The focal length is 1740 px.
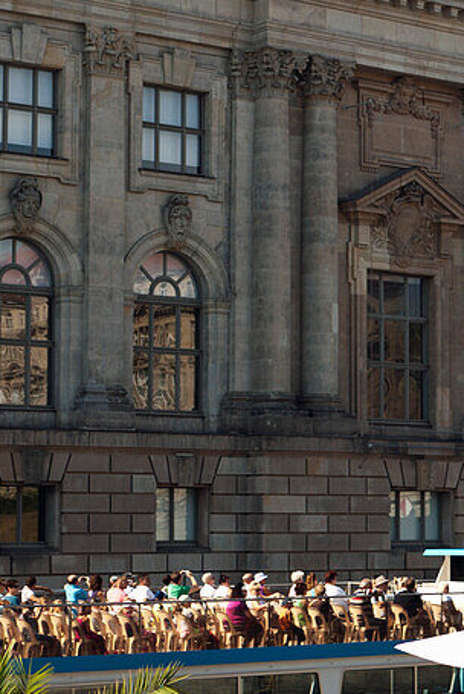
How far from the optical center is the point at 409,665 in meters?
24.9

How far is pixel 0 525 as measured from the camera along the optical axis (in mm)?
39652

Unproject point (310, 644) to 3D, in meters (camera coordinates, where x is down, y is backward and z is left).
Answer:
(4.30, -25.09, -1.14)

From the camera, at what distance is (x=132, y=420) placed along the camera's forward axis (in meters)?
41.3

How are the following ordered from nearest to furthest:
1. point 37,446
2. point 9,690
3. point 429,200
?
point 9,690 → point 37,446 → point 429,200

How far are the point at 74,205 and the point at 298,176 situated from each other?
6506 millimetres

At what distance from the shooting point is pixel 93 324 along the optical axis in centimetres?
4129

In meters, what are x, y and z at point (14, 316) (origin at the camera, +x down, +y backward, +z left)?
(-0.71, -40.69, 5.07)

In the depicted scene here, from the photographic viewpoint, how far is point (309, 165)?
4475 centimetres

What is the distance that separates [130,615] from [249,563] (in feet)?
58.3

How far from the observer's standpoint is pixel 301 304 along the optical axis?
4443cm

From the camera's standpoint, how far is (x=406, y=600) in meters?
27.9

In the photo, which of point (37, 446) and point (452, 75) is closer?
point (37, 446)

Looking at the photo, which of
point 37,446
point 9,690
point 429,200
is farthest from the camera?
point 429,200

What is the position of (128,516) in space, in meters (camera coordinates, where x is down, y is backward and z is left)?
(4.00, -41.06, 2.43)

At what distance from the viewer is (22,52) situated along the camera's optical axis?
4091 cm

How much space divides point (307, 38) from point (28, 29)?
7.73 meters

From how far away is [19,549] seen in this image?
39.6 meters

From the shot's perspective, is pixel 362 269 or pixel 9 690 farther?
pixel 362 269

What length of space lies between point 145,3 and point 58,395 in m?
9.98

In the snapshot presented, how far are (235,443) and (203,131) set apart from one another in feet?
26.2

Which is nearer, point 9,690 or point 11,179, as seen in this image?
point 9,690

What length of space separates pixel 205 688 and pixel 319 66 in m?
25.0
